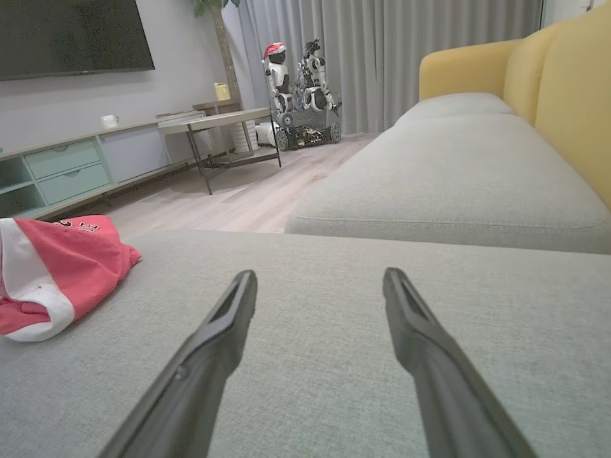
1. The spot at pixel column 33, row 265 — depth?
31.0 centimetres.
2. The spot at pixel column 384, row 419 — depth?
16.1 centimetres.
3. The spot at pixel column 121, row 176 — depth?
219.0 centimetres.
4. The spot at pixel column 564, row 226 — depth?
42.8 centimetres.
5. The spot at pixel column 245, row 156 — depth?
319.2 centimetres.
6. The spot at pixel column 499, row 51 — depth?
218.6 centimetres.
7. Not the pixel distance, the real one: how far is the spot at pixel column 33, row 265 from the spot at pixel column 242, row 378?
25.9 centimetres.
